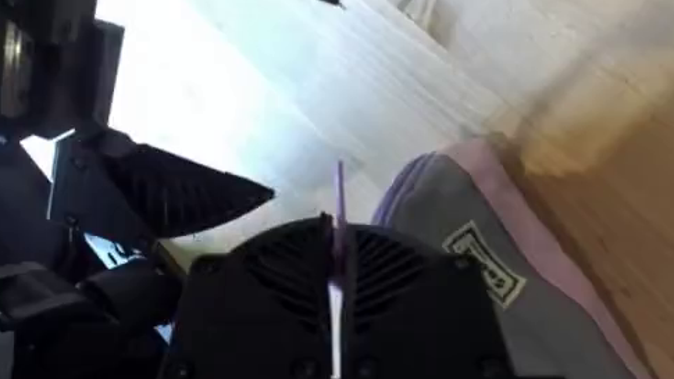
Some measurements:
From the lens, the point at (x=596, y=247) is about 26.5 cm away.
From the lens, the grey-lavender bag @ (x=513, y=286) is about 23.5 cm away.
From the lens, the point at (x=494, y=274) is about 23.4 cm away.
From the lens, the point at (x=353, y=125) is about 32.7 cm away.
From the lens, the point at (x=235, y=56) is about 36.6 cm away.
From the lens, the point at (x=435, y=147) is about 30.0 cm away.
The point at (x=446, y=14) lies at roughly 28.2 cm from the camera.
